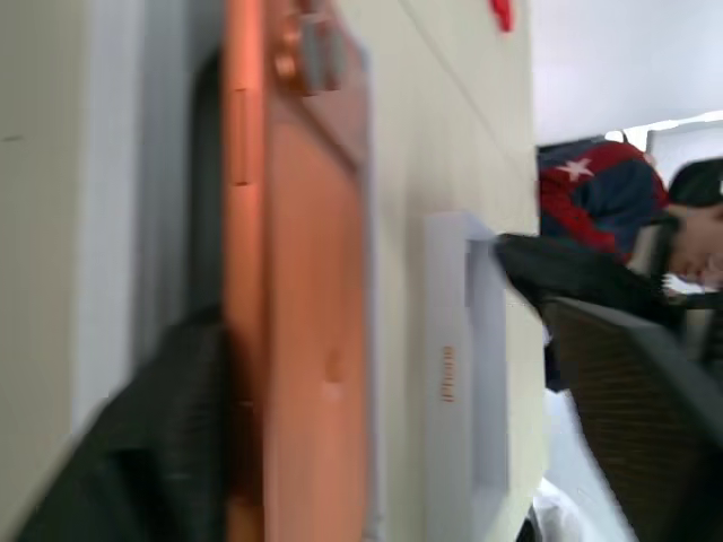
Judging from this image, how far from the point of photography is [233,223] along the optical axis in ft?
0.27

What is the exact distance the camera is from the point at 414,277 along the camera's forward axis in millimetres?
257

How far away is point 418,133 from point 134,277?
222 mm

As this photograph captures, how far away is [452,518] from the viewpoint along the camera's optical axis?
0.26m

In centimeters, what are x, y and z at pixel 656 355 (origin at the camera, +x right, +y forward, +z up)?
(4.5, 6.7, -1.3)

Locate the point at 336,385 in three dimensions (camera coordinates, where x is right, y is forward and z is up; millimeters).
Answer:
(-7, 123, -31)

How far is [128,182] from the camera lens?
0.320ft

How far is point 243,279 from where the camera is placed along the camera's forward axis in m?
0.08

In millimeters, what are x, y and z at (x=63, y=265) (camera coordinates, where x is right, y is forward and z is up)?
(-61, 90, 1)

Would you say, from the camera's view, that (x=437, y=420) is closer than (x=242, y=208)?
No

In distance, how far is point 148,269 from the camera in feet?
0.32

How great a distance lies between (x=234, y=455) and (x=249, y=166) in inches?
2.04

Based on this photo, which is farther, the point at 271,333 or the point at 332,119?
the point at 332,119

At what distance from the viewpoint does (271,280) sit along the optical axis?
0.09 meters

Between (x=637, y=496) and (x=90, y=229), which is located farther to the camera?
(x=90, y=229)

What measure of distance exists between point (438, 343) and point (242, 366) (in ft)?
0.66

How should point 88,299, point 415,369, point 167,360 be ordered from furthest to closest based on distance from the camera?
1. point 415,369
2. point 88,299
3. point 167,360

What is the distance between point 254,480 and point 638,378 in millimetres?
65

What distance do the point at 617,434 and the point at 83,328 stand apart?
0.337 feet

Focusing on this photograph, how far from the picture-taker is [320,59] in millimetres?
106

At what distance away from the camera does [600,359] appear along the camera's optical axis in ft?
0.26

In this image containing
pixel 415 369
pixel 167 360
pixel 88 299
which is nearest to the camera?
pixel 167 360

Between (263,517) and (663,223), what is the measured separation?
0.21m
